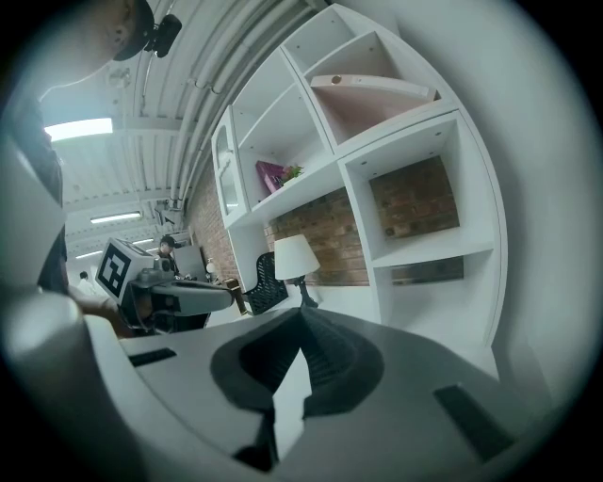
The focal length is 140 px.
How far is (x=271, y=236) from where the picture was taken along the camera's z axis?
39.29 inches

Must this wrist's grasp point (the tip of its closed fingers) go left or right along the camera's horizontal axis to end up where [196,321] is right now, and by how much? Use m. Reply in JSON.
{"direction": "left", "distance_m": 0.148}

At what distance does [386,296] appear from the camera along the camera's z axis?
1.198ft

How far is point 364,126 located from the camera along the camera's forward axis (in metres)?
0.419

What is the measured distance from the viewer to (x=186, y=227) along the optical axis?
10.468 ft

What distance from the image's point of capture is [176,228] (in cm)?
299.2

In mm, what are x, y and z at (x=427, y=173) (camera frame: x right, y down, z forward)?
(451, -235, 382)

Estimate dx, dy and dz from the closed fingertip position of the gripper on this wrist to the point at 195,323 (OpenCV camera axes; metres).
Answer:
(-0.151, 0.073, 0.059)

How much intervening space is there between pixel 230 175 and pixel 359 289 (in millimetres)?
812

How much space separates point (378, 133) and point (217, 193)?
70.55 inches

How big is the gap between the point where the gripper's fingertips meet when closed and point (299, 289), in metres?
0.737

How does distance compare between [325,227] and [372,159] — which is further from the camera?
[325,227]

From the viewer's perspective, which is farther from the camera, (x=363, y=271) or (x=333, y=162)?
(x=363, y=271)

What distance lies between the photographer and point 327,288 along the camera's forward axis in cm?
66.9

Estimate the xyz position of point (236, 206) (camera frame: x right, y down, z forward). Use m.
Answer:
(-0.303, -0.152, 0.620)

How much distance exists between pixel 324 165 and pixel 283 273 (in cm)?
43.9

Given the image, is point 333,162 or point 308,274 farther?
point 308,274

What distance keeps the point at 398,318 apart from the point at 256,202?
2.272 feet

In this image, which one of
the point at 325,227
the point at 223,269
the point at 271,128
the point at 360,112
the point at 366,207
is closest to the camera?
the point at 366,207

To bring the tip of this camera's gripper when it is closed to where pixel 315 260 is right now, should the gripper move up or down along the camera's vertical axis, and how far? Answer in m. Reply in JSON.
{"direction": "down", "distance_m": 0.040}

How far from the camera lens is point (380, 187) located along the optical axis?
50.7 cm

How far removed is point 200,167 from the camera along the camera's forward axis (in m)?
1.765

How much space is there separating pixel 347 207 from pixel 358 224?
1.145ft

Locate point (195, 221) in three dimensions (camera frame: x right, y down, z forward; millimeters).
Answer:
(-2113, -353, 2460)

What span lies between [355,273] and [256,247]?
0.598 meters

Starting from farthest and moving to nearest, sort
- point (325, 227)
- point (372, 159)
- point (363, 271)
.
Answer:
point (325, 227) → point (363, 271) → point (372, 159)

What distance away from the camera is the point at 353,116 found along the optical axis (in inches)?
16.48
